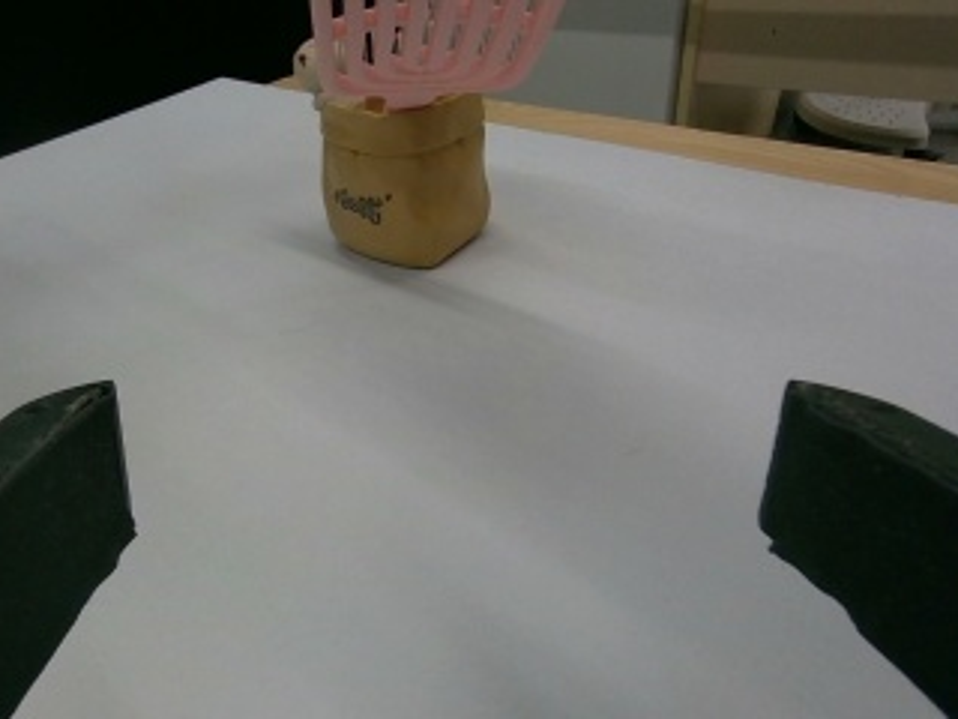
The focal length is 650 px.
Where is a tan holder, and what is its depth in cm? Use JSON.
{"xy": [402, 175], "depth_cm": 28.7}
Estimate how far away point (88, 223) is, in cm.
42.4
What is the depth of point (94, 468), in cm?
8.1
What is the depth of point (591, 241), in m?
0.318
